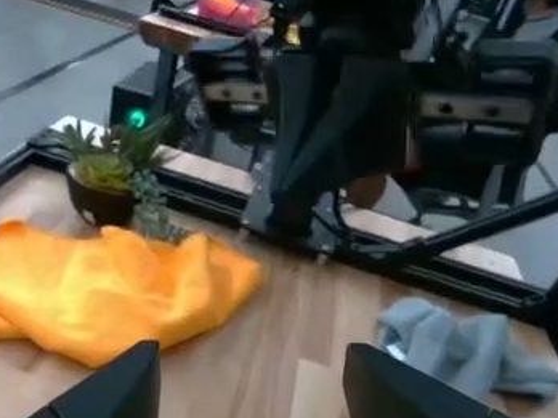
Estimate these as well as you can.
Q: In this picture, the cloth at 103,292 is left of the gripper or right?
A: left
Q: How far ahead, along the approach direction, is the cloth at 103,292 from the gripper fingers? In cm, please. A rough figure will do. Just the number.
A: 37
